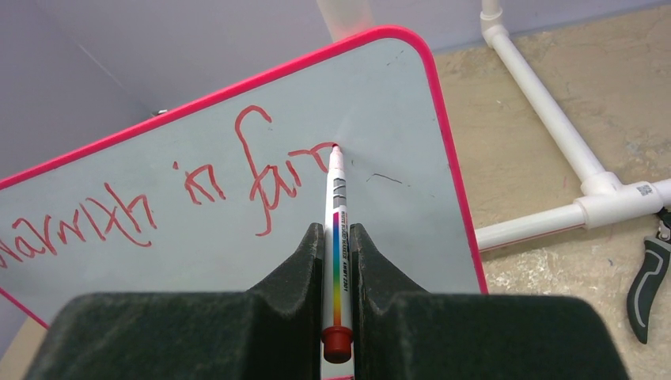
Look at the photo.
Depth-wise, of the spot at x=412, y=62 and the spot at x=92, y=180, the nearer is the spot at x=412, y=62.
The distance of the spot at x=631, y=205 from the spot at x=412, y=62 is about 0.300 m.
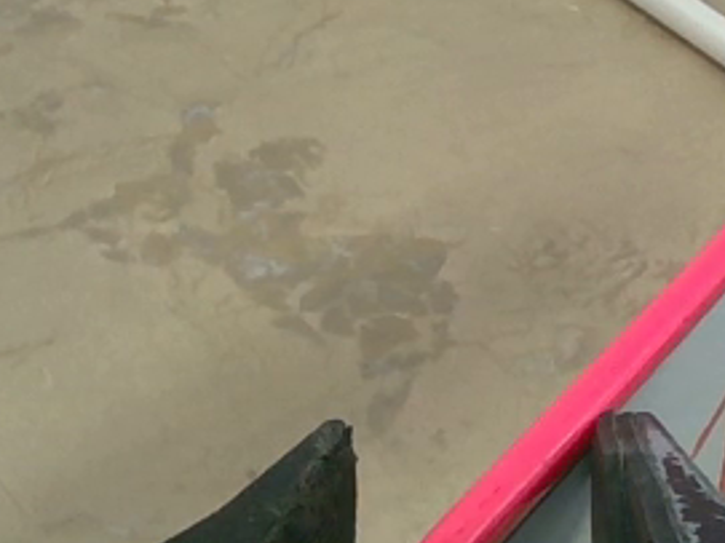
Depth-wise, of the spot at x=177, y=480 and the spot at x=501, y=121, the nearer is the spot at x=177, y=480.
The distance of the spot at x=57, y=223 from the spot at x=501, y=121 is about 0.236 m.
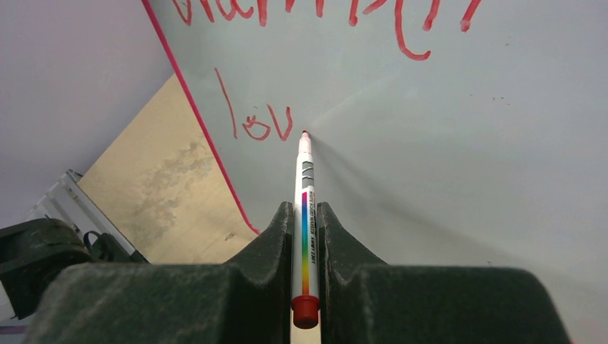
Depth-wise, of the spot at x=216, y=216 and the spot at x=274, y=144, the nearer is the spot at x=274, y=144.
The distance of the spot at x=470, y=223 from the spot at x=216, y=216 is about 0.315 m.
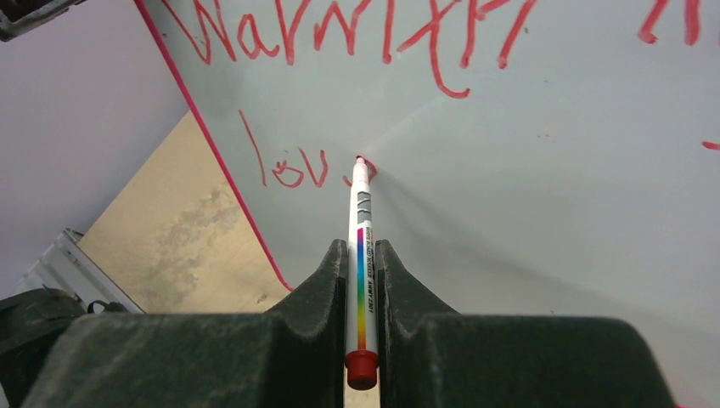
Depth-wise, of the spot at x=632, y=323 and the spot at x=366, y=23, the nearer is the spot at x=366, y=23.
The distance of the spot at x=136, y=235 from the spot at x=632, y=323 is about 0.564 m.
